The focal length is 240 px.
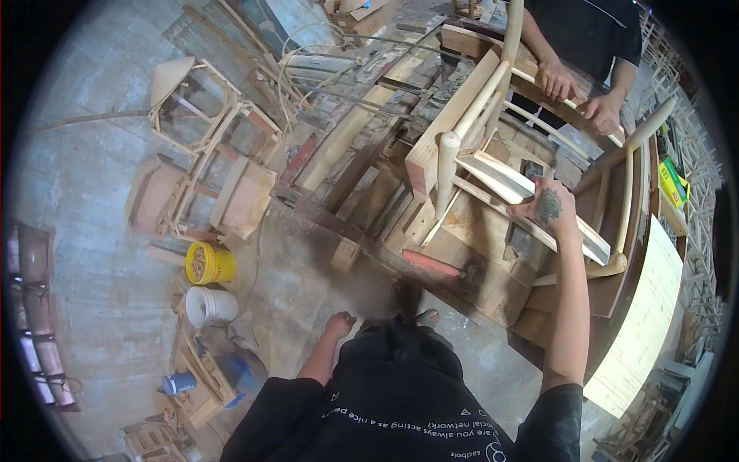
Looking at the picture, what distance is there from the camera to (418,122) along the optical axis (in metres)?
0.45

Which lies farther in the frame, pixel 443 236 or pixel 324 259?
pixel 324 259

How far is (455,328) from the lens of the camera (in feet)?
4.14

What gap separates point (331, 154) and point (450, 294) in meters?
0.61

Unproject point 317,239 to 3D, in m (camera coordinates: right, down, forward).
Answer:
(-0.353, -0.015, 1.603)

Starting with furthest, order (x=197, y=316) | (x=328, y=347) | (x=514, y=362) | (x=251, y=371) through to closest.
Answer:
1. (x=197, y=316)
2. (x=251, y=371)
3. (x=514, y=362)
4. (x=328, y=347)

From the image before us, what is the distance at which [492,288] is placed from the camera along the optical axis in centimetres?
75.6

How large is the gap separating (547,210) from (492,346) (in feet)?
3.86

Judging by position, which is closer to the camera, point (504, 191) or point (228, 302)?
point (504, 191)

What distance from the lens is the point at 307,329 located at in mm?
1476

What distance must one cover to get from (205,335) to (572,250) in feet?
6.79

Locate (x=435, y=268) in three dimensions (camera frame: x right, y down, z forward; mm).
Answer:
(233, 92, 810)

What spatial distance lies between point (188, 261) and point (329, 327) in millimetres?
1476

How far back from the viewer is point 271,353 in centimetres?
149.2

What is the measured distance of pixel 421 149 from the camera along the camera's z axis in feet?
1.42

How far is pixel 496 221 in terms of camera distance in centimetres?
76.0

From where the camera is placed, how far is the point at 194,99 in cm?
107.8

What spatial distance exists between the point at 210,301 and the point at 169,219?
26.98 inches

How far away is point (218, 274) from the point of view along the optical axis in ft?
5.09

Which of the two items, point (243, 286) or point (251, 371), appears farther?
point (243, 286)

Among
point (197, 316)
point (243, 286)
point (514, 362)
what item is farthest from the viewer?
point (243, 286)

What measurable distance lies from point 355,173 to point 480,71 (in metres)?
0.53

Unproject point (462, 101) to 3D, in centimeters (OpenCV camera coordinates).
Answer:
(20.4, -30.6, 42.3)
